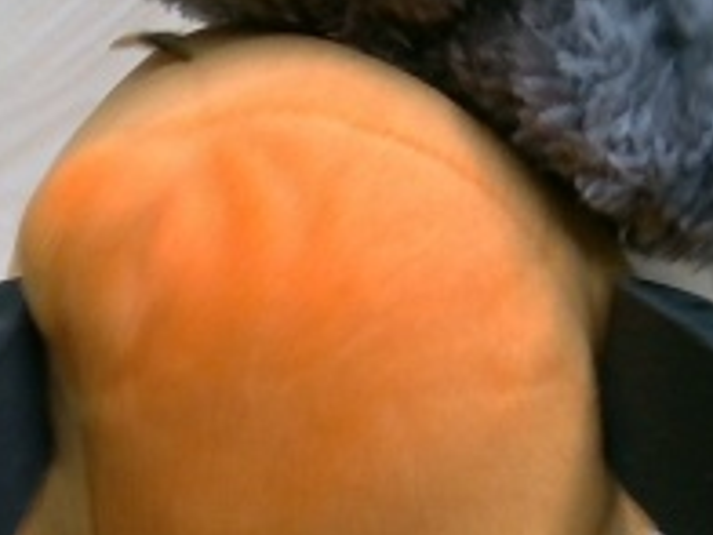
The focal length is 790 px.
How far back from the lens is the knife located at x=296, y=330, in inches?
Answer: can't see any knife
Give the pixel coordinates of the orange plush form.
Answer: x=321, y=420
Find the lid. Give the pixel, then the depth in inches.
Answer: lid not found
Please tell me the depth of the surface at x=496, y=231 as seen from the camera. In inches, please.
Answer: roughly 3.5 inches
Please tell me the depth of the surface at x=78, y=464 as seen from the camera. In inches, please.
Answer: roughly 3.3 inches
